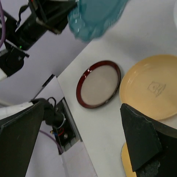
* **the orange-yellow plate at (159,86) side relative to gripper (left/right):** Right.
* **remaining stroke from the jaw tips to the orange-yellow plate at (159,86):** 181 millimeters.
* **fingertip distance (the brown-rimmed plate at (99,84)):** 409 millimeters.
